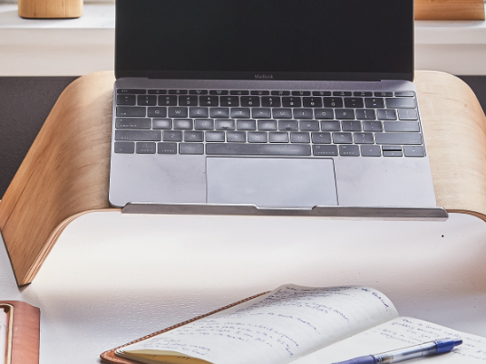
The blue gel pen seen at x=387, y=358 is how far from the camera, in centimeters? 95.0 cm
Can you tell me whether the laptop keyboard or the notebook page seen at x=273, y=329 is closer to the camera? The notebook page
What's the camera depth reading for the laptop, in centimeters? 119.6 cm
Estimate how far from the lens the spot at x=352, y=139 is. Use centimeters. 112.4 cm
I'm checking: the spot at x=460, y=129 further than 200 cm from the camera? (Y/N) N
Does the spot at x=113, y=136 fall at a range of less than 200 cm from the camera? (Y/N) Y
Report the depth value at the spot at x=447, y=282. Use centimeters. 114.0 cm
